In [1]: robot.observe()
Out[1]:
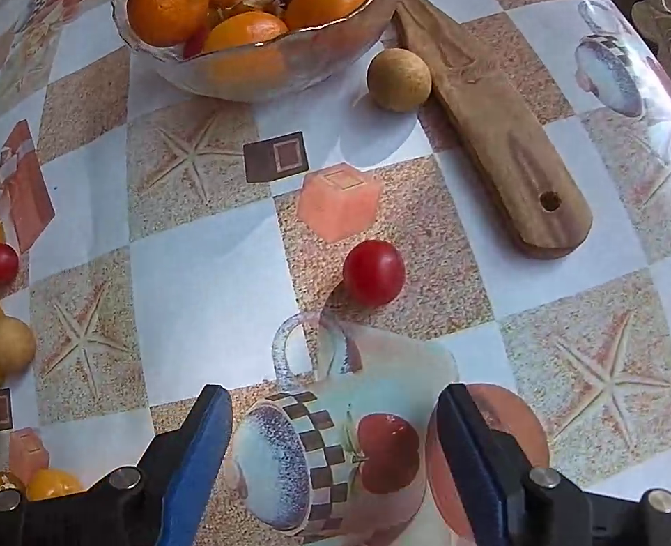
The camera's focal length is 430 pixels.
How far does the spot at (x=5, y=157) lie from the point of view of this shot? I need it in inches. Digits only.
7.6
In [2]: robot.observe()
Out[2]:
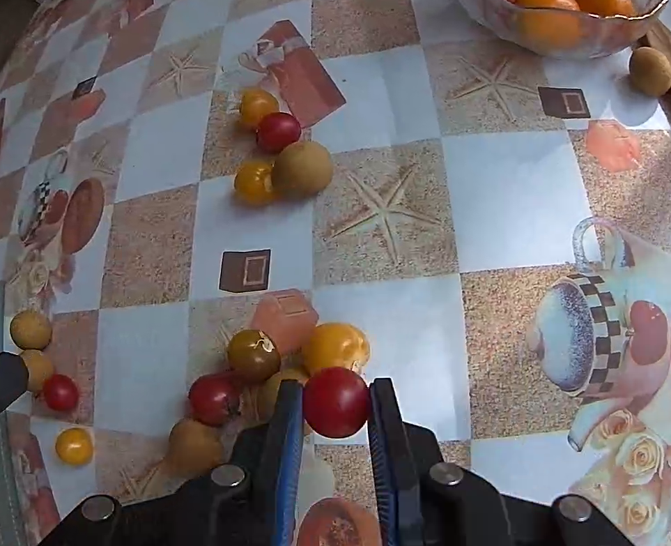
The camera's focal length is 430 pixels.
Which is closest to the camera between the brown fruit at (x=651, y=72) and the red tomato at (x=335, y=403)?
red tomato
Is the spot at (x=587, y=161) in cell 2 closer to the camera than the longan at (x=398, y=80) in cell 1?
No
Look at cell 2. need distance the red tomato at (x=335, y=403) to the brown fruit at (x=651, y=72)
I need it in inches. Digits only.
8.3
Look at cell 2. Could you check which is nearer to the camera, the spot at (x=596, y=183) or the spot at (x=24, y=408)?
spot at (x=596, y=183)
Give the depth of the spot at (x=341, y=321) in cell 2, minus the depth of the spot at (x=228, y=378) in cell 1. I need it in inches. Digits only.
1.4
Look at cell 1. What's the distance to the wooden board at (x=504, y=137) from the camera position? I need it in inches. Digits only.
5.6
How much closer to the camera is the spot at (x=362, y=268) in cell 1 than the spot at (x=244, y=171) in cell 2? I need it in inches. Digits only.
2.5
